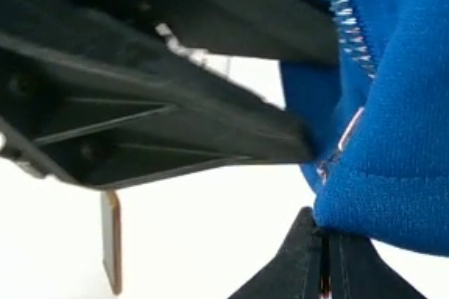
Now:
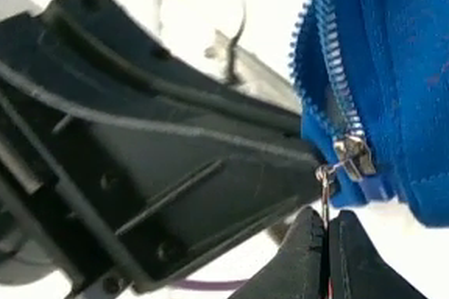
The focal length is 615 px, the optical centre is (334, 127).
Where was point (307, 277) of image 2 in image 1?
on the gripper
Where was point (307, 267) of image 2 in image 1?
on the gripper
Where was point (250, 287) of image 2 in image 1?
on the gripper
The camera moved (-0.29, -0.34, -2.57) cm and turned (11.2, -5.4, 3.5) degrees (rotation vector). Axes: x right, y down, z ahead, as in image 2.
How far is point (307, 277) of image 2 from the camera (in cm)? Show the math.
In image 1: it moves with the camera, so can't triangulate
Depth by eye ≈ 9.8 cm
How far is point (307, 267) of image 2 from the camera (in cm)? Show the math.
In image 1: it moves with the camera, so can't triangulate
Depth by eye ≈ 10.3 cm
